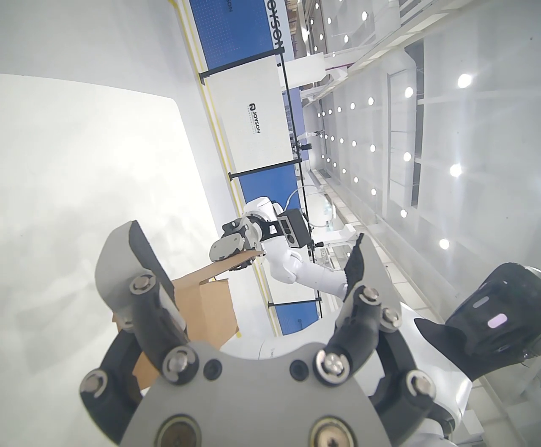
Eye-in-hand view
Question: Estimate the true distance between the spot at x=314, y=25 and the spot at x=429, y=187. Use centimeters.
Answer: It comes to 513.5 centimeters.

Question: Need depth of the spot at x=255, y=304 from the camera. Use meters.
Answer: Depth: 3.543 meters.

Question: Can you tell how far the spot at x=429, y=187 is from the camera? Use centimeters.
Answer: Close to 435.1 centimeters.

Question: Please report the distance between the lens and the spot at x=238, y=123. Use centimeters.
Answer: Its depth is about 300.4 centimeters.

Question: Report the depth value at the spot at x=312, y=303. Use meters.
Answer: Somewhere near 4.416 meters.

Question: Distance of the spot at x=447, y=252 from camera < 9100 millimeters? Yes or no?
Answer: yes

